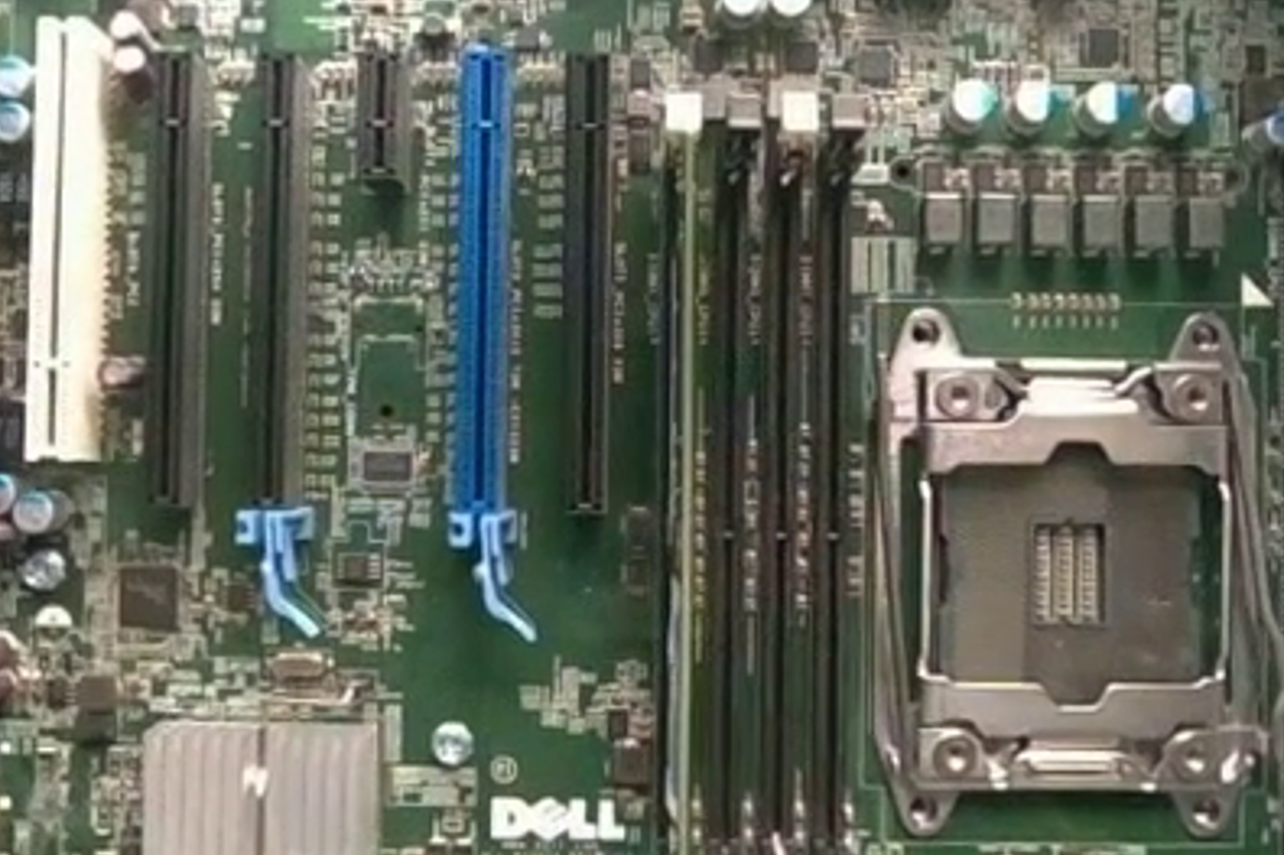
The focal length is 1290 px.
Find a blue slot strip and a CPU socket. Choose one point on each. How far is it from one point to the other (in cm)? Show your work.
Blue slot strip: pixel (479, 525), depth ≈ 24.7 cm
CPU socket: pixel (1054, 492), depth ≈ 25.3 cm
Offset across the image ≈ 11.3 cm
Depth offset = 25.3 − 24.7 = 0.6 cm
Distance = √(offset across the image² + depth offset²) = √(11.3² + 0.6²) = 11.3 cm
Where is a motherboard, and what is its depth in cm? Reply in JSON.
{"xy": [804, 362], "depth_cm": 25.6}
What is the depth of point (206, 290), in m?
0.259
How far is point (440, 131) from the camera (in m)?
0.260
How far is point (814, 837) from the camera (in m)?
0.252
